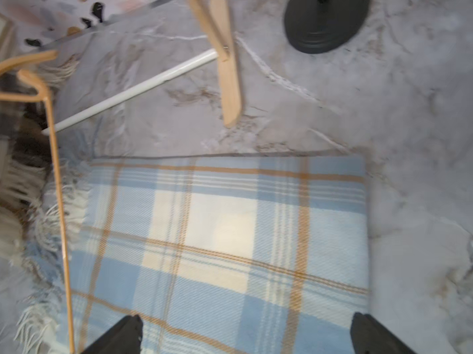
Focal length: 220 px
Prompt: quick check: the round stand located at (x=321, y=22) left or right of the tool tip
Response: right

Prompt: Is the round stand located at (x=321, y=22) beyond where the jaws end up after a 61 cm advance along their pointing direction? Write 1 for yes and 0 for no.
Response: 0

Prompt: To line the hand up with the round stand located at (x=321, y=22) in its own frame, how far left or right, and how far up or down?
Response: right by 8.9 cm and up by 14.7 cm

